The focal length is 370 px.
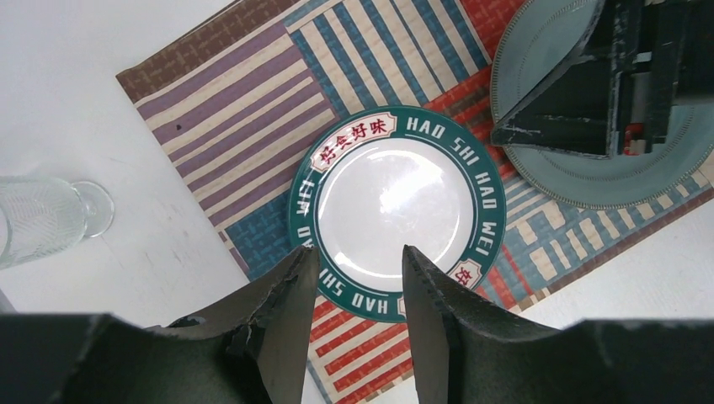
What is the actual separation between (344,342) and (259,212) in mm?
156

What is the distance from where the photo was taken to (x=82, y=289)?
0.362m

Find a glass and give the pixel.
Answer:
(42, 219)

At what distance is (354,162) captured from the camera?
1.129 ft

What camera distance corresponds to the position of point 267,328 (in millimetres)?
72

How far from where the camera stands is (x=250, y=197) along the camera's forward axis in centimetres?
35.3

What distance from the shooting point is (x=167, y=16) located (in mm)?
337

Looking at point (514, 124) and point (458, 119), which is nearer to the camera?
point (514, 124)

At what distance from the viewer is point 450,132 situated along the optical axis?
0.331m

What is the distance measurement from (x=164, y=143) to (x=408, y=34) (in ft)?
0.826

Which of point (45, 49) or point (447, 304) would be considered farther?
point (45, 49)

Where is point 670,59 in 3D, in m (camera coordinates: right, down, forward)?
(0.152, -0.072, 0.177)

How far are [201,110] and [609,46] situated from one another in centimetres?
32.3

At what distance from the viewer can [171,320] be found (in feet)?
1.199

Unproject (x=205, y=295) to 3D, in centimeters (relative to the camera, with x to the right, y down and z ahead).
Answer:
(-15.6, 8.9, 36.3)

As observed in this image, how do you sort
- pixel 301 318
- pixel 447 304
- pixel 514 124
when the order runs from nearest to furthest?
pixel 447 304
pixel 301 318
pixel 514 124

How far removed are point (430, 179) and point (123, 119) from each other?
0.979 feet

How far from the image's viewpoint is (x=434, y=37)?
13.35 inches
